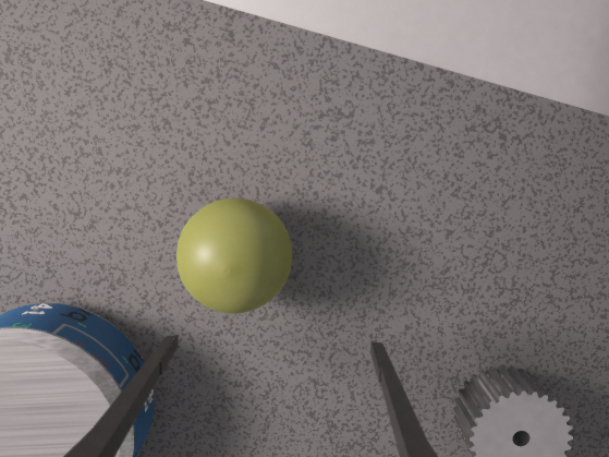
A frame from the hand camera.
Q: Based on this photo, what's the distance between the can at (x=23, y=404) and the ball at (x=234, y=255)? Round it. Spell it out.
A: Ten centimetres.
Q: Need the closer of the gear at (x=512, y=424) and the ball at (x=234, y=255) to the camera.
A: The ball.
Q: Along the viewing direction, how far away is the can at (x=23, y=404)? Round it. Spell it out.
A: Eighteen centimetres.
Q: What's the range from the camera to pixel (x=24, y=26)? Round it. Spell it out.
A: Nineteen centimetres.
